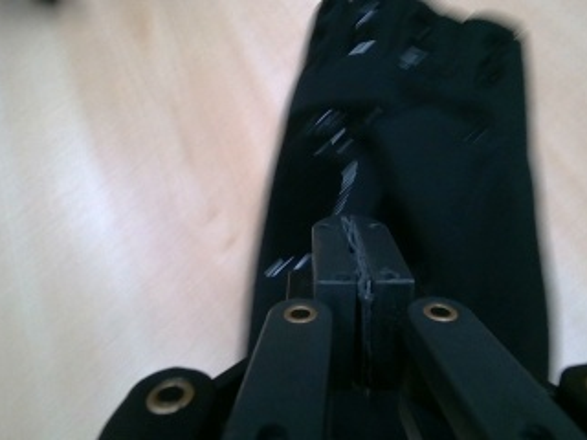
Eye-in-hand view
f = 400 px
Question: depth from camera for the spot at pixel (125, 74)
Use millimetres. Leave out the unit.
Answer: 184

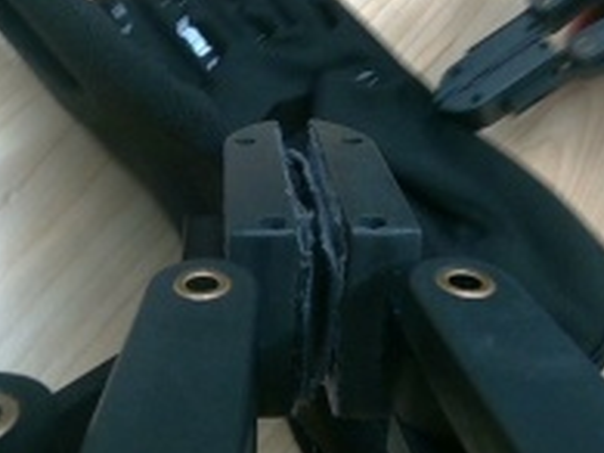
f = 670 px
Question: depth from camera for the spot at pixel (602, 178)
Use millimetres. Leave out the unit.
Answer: 271

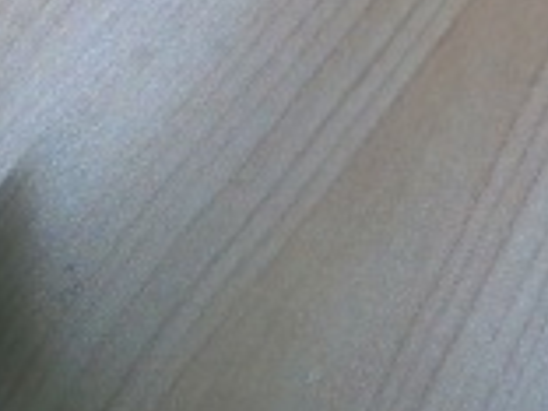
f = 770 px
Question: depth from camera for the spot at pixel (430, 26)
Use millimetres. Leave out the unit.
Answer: 107

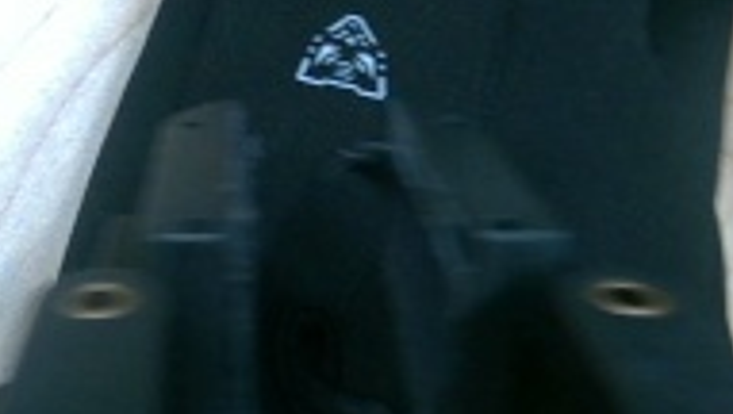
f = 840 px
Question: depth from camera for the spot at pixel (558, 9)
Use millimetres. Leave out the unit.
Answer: 158

